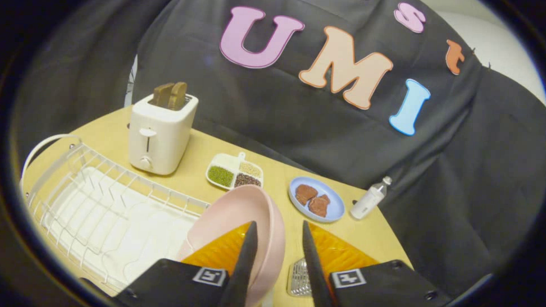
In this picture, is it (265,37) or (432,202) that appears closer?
(265,37)

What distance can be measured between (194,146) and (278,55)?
0.517 metres

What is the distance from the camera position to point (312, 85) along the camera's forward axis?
699 millimetres

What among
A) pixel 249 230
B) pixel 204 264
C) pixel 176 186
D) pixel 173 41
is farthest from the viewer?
pixel 173 41

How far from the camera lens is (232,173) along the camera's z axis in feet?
1.720

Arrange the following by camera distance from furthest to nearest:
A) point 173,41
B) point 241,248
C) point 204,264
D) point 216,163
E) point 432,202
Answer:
point 432,202 > point 173,41 > point 216,163 > point 241,248 > point 204,264

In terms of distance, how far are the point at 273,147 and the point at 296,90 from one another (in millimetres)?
307

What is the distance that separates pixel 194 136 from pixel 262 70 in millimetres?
401

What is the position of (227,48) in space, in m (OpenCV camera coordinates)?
(-0.201, -0.499, 0.633)

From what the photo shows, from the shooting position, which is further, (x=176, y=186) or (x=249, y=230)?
(x=176, y=186)

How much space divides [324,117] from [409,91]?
0.482m

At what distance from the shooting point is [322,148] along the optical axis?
81.3 centimetres

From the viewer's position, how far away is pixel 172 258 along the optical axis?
223mm

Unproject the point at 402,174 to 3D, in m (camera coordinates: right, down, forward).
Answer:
(0.706, 0.134, 0.824)

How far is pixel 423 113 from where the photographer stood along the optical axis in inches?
27.38

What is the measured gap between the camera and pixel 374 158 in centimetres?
80.4

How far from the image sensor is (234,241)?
4.43 inches

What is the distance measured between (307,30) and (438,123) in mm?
874

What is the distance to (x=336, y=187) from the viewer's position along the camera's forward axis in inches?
28.15

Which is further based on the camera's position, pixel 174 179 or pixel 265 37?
pixel 265 37

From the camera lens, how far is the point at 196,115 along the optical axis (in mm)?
774

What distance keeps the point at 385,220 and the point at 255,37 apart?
3.321 ft

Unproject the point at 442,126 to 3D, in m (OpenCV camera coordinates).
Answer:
(0.944, -0.175, 0.687)
